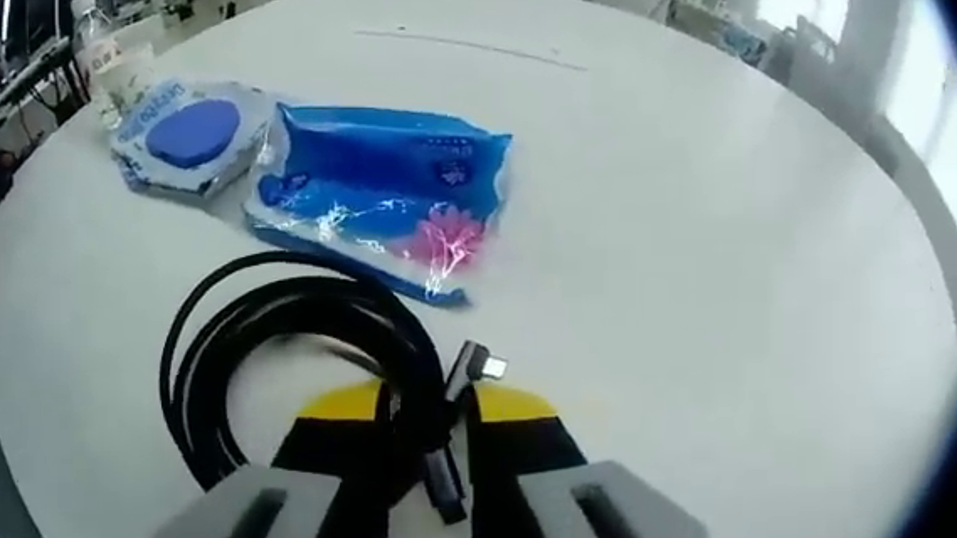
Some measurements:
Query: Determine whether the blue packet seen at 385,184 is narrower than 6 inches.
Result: Yes
